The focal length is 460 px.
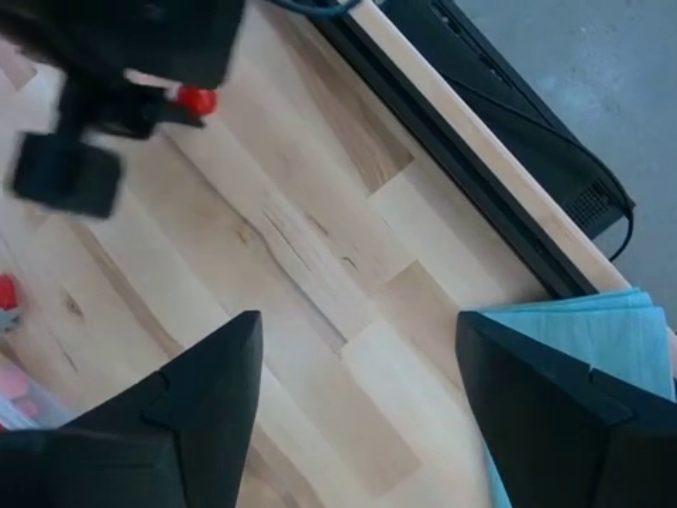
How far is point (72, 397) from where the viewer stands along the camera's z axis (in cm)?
34.6

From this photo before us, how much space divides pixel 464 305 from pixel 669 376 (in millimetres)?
125

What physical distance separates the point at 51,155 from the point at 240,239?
0.15 meters

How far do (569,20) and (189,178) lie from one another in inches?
47.98

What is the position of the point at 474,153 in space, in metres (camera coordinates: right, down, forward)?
(0.091, -0.068, 0.309)

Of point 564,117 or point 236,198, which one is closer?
point 236,198

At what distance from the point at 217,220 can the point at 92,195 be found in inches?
5.05

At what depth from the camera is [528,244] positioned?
30.3 centimetres

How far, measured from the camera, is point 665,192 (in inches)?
44.85

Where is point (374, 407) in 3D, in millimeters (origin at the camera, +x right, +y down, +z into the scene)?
(25, 107, 324)

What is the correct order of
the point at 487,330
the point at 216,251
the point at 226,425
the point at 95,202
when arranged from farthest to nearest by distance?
the point at 216,251 > the point at 95,202 > the point at 487,330 > the point at 226,425

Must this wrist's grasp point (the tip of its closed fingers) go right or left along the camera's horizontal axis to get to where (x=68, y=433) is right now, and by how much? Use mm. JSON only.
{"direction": "left", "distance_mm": 29}

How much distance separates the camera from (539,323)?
0.30 m

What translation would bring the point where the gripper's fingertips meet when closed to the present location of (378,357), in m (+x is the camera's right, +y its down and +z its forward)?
(0.020, 0.055, 0.216)

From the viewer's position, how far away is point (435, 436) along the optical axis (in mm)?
320

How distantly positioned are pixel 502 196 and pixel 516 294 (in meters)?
0.07

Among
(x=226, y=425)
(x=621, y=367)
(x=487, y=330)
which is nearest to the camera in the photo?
(x=226, y=425)

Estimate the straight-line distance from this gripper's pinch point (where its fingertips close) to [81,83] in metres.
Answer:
0.20

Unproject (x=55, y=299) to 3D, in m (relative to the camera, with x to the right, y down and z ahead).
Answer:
(-0.221, 0.036, 0.350)

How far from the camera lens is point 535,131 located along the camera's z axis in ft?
2.16

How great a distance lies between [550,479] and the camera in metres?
0.07

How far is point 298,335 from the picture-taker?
0.33 m

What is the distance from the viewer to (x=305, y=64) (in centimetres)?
33.8

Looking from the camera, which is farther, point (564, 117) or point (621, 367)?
point (564, 117)

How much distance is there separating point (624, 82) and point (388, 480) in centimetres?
123.0

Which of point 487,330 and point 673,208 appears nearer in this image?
point 487,330

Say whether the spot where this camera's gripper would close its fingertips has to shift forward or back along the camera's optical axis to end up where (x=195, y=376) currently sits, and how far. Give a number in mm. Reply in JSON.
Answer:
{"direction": "back", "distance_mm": 39}
